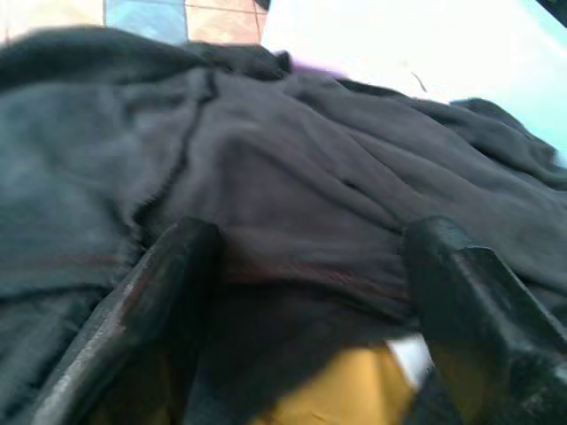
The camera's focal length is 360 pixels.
**Question:** Give a pixel on a black garment, and its distance along the optical axis in cm.
**Answer:** (292,177), 12 centimeters

**Question:** How far is the surface at (159,175) from me, looking through this camera? A rough figure will do.
**Answer:** ~11 centimeters

**Question:** For this image, determine the depth of the surface at (67,141). A rough figure will do.
**Answer:** ~12 centimeters

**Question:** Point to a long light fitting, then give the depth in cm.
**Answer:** No long light fitting in view, so I can't say.

